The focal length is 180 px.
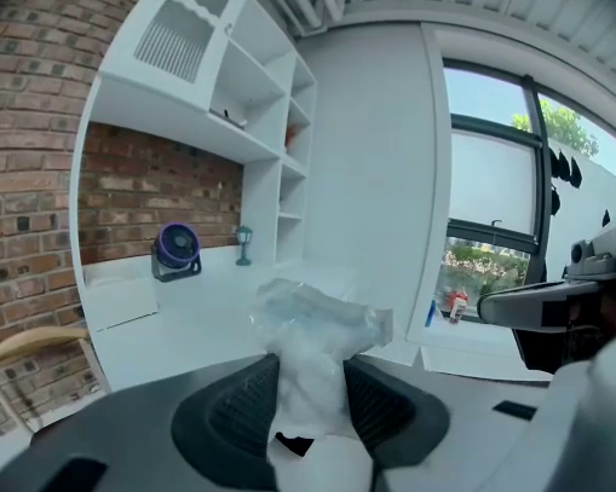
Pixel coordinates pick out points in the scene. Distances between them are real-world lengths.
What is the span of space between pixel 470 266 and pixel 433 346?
25.65 inches

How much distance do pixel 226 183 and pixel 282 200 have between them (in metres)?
0.334

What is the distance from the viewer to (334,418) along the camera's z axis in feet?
0.245

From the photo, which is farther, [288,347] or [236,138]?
[236,138]

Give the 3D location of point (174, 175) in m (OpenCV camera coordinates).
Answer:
(-0.530, -0.293, 0.626)

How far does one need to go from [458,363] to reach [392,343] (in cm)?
49.4

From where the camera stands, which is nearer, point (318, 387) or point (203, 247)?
point (318, 387)

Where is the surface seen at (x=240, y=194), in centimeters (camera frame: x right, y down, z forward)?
(-37.8, -29.7, 98.6)

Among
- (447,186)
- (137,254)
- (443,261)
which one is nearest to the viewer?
(137,254)

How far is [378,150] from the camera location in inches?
39.58

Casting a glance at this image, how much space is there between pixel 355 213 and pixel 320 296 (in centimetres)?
103.7

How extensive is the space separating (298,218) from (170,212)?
0.624 meters

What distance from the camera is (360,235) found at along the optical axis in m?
1.075

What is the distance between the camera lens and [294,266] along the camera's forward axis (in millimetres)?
906

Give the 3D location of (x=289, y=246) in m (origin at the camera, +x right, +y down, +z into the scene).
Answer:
(-0.108, -0.001, 1.084)

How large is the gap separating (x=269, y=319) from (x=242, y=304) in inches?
14.60

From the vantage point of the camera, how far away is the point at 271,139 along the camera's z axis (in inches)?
30.40

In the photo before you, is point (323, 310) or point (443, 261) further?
point (443, 261)

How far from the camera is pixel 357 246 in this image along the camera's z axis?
3.558 feet

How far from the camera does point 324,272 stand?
0.844 meters

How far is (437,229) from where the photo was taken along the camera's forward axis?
3.060ft

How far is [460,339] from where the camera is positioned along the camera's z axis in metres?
0.880

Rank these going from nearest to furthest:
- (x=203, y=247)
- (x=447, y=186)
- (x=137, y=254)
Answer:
(x=137, y=254) < (x=203, y=247) < (x=447, y=186)
